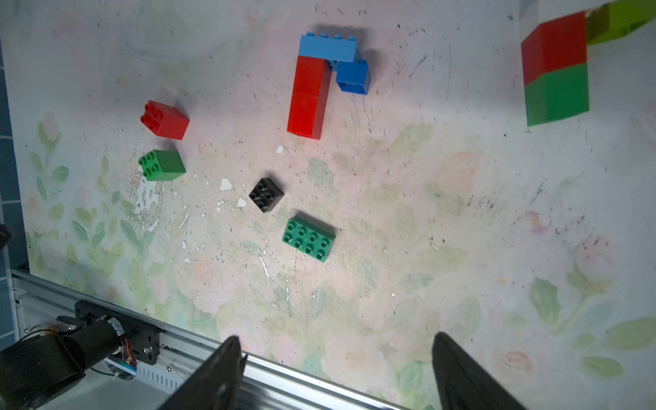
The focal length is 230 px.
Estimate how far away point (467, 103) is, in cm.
25.1
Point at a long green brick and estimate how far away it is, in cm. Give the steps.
Location: (304, 236)
Endpoints: (286, 228), (330, 249)
Size in the image = sqrt((330 - 286)**2 + (249 - 228)**2) = 49 px
Physical size ~ 6.2 cm
Distance from the camera = focal length * physical size / size in the image = 230 * 6.2 / 49 = 29.1 cm
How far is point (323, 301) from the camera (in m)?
0.328
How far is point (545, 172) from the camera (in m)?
0.241
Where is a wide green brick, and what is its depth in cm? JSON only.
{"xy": [557, 96], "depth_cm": 20.6}
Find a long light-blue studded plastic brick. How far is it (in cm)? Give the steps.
Location: (336, 50)
Endpoints: (299, 47), (359, 53)
Size in the image = sqrt((359 - 299)**2 + (53 - 47)**2) = 60 px
Physical size ~ 6.7 cm
Distance from the camera = focal length * physical size / size in the image = 230 * 6.7 / 60 = 25.7 cm
